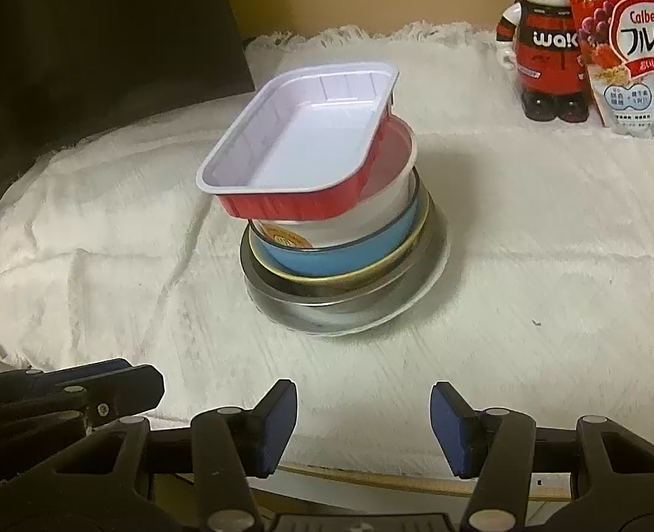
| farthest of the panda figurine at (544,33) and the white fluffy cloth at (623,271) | the panda figurine |
